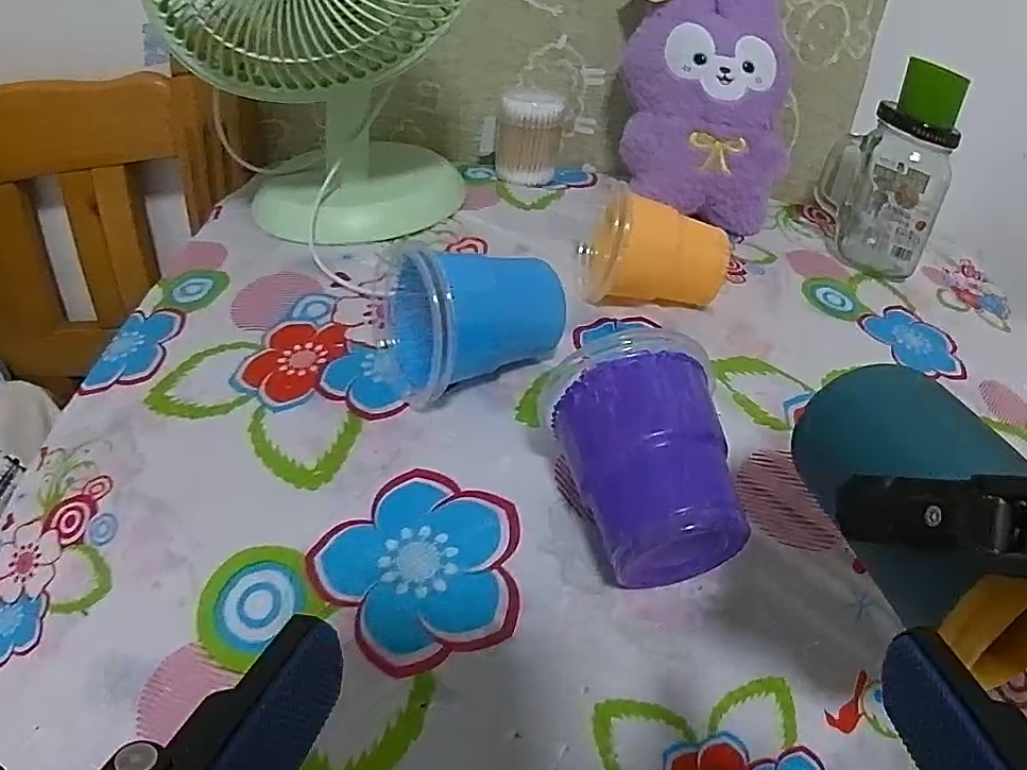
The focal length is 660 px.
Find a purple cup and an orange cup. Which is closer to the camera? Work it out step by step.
Purple cup: pixel (628, 409), depth ~ 24.2 cm
Orange cup: pixel (645, 251), depth ~ 37.0 cm
Compare the depths: 24.2 < 37.0
Answer: purple cup
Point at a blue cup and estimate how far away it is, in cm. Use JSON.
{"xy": [468, 319], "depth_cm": 28.6}
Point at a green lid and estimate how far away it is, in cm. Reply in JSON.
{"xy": [934, 92], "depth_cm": 41.1}
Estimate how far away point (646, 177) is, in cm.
49.3
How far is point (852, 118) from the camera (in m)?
0.56
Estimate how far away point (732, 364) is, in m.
0.38
